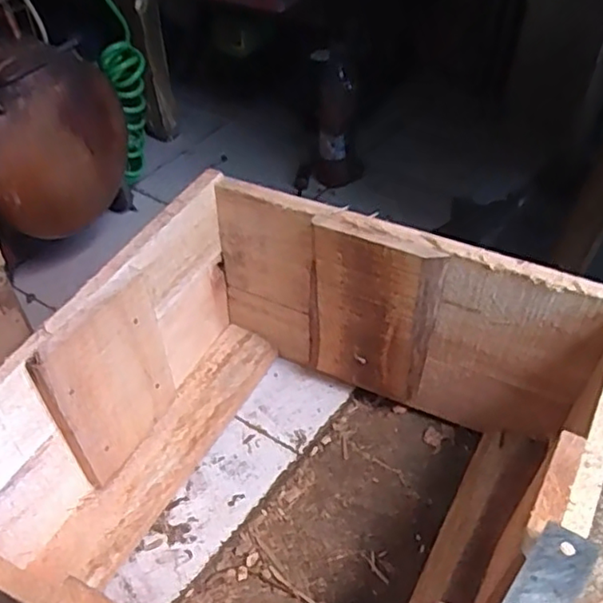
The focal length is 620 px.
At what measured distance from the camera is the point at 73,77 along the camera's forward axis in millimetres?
812

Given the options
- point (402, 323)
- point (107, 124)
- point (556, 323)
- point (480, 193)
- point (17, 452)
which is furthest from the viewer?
point (480, 193)

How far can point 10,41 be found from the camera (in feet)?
2.604

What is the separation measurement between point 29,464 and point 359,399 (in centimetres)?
41.8

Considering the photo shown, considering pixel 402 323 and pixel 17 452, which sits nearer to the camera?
pixel 17 452

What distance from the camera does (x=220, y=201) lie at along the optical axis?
73.3 cm

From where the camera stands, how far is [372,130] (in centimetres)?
121.2

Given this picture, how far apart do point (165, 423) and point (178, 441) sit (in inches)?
1.15

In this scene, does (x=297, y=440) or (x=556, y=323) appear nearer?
(x=556, y=323)

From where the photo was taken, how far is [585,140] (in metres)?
1.121

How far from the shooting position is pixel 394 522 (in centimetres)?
67.9

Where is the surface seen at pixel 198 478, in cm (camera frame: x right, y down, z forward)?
(-12.4, 21.4, 71.2)

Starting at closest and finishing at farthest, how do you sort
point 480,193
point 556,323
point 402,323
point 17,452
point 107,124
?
point 17,452
point 556,323
point 402,323
point 107,124
point 480,193

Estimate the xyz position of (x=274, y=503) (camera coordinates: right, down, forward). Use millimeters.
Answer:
(-33, 241, 698)

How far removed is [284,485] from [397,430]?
0.166 meters

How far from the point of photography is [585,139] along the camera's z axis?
1119 mm

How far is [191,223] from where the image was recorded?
0.700m

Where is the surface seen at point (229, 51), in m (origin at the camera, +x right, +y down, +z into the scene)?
(-0.125, -0.402, 1.162)

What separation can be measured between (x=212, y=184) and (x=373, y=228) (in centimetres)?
18.9

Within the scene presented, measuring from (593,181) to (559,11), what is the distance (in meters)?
0.567

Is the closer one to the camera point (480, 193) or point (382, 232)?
point (382, 232)

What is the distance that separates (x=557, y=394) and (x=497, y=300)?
13.2cm

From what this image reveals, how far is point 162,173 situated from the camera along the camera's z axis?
1.176 meters
